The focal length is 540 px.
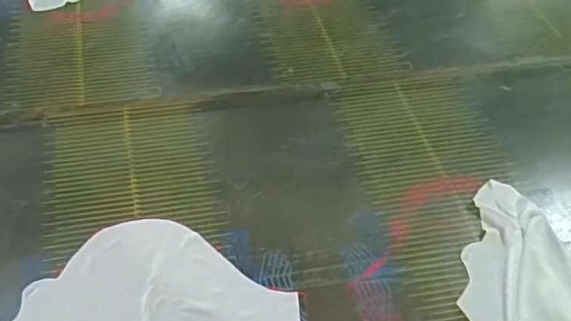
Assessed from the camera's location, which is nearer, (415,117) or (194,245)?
(194,245)

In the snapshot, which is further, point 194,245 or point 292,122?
point 292,122

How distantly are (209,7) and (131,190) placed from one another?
0.486 meters

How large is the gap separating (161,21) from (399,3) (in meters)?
0.524

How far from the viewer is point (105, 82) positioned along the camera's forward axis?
968 mm

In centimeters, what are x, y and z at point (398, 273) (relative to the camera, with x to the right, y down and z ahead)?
(16.1, 16.5, 81.7)

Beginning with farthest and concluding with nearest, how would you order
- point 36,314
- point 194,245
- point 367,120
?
point 367,120
point 194,245
point 36,314

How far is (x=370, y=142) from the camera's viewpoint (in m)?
0.958

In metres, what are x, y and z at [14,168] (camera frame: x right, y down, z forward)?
(-0.441, 0.012, 0.828)

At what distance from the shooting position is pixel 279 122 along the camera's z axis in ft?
3.107

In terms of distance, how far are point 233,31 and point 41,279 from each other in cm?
61.9

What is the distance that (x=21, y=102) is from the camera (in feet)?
3.007

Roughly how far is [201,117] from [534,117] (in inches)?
24.92

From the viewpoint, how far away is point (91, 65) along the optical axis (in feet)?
3.242

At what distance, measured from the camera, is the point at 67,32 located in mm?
1036

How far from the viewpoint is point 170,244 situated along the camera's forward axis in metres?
0.784

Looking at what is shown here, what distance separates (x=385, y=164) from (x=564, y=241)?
0.288m

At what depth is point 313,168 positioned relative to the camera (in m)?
0.928

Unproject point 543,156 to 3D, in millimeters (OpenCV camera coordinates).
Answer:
(478, -8, 1083)

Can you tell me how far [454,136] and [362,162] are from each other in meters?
0.188

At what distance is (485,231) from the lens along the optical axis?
88.0 centimetres

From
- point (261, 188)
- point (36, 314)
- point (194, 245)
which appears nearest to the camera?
point (36, 314)

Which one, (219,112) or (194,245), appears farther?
(219,112)
